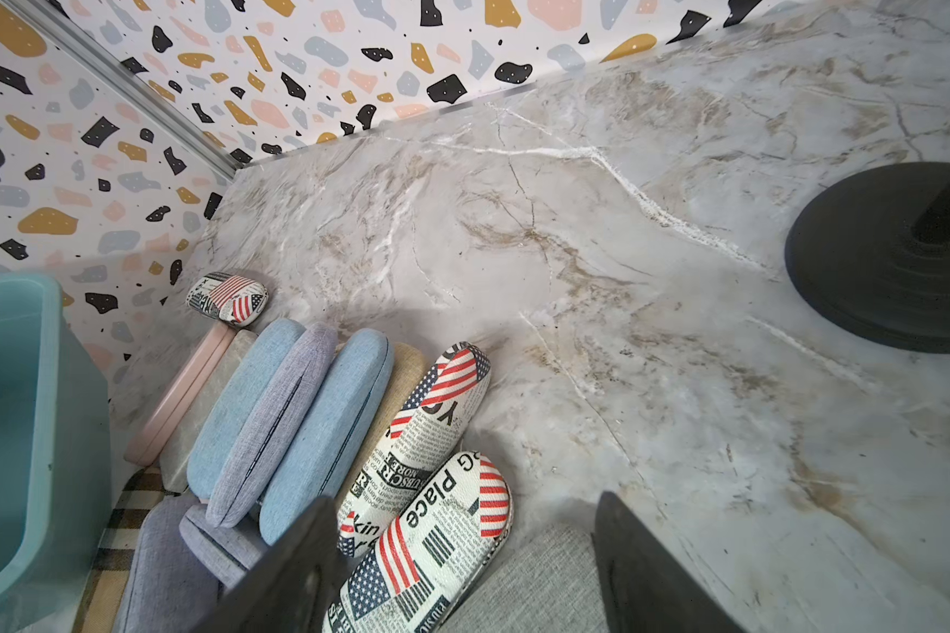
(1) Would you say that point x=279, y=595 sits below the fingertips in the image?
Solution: Yes.
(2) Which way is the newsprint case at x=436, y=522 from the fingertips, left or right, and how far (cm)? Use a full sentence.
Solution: To line the gripper up with the newsprint case at x=436, y=522, it needs to move 2.0 cm to the left.
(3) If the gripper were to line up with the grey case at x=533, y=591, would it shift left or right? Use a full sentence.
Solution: Relative to my fingers, the grey case at x=533, y=591 is on my right.
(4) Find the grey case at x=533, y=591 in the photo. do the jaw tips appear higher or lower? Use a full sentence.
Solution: In the photo, the jaw tips appear higher than the grey case at x=533, y=591.
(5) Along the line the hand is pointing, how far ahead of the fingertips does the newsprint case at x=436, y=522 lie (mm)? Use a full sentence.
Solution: The approach-axis offset between the TCP and the newsprint case at x=436, y=522 is 89 mm.
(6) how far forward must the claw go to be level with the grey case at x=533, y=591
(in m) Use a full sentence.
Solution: In the gripper's forward direction, the gap from the tips to the grey case at x=533, y=591 measures 0.054 m.
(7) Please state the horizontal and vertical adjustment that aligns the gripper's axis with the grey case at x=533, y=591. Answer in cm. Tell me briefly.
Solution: You'd move 3.7 cm to the right and 13.7 cm down.
